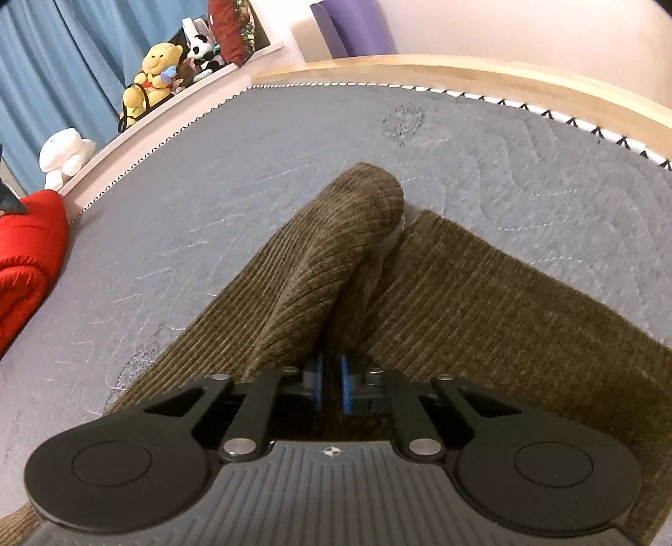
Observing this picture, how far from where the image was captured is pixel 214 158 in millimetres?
538

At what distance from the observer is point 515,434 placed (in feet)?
0.178

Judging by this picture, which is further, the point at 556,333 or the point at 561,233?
the point at 561,233

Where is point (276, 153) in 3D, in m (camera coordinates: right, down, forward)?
(-0.083, -0.185, 0.419)

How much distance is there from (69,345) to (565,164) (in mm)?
642

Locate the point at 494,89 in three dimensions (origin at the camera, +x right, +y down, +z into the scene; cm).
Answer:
(20.3, -24.4, 29.9)

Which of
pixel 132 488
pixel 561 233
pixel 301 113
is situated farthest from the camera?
pixel 301 113

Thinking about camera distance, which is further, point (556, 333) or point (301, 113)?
point (301, 113)

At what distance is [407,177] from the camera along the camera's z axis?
26.5 cm

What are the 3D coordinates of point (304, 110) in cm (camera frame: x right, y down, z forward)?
(-5.5, -32.4, 52.3)

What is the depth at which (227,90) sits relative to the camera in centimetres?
98.9

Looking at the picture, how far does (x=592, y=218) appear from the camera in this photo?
163 millimetres

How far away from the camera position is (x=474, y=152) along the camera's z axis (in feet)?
0.840

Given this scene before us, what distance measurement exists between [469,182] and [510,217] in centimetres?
5.5

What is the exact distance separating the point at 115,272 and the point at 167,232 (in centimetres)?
11.8

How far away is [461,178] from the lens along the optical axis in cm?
23.8

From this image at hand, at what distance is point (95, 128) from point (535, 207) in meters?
2.012

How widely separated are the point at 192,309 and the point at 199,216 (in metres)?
0.175

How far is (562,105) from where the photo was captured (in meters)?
0.232

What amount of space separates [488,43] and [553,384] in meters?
0.823

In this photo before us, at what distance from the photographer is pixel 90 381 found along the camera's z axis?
25.8 cm

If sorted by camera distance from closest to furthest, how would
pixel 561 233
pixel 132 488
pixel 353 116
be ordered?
pixel 132 488
pixel 561 233
pixel 353 116

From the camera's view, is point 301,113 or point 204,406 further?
point 301,113
